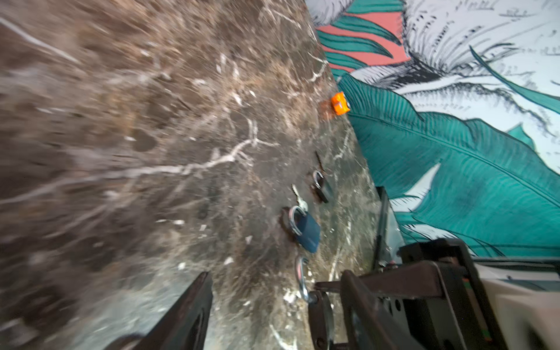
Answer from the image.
**To line up with the small orange toy, does the gripper go right or left? Format: JSON**
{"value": "right"}

**The small orange toy is fixed. To meet it, should the key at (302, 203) go farther from the camera or closer to the camera? Reply with one of those two words. Format: JSON**
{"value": "farther"}

**Does the straight-line distance between the gripper's fingertips and the blue padlock at (304, 226) exceed 26 cm? Format: JSON**
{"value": false}

**From the gripper, is the key toward the left or right edge of the image? Format: JSON**
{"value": "right"}

**Does the straight-line distance between the gripper's fingertips and the black padlock at (321, 186) exceed 57 cm? Format: JSON**
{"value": false}

**Say whether the blue padlock at (304, 226) appears up or down from the small orange toy in the image. Format: JSON**
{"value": "down"}

